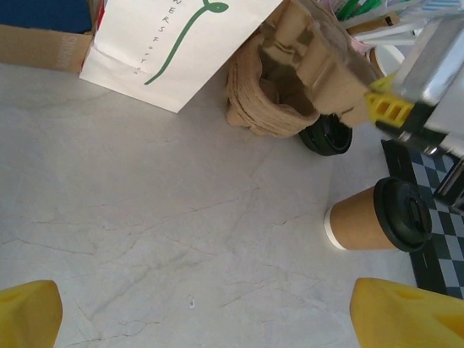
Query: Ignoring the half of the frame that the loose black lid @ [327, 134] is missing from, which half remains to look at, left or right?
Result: right
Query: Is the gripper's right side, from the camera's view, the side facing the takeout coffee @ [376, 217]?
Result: yes
